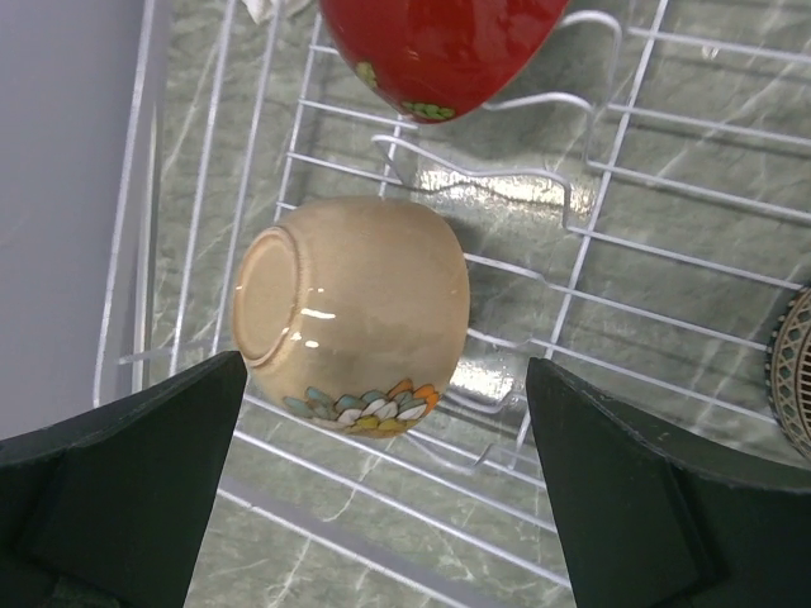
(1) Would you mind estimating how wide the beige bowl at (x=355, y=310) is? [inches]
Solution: 4.0
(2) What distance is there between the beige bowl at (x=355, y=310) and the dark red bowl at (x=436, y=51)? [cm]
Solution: 9.8
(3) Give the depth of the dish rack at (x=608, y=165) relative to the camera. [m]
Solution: 0.250
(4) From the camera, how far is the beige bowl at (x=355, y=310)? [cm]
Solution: 18.2
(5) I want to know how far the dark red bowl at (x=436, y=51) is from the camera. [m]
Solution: 0.176
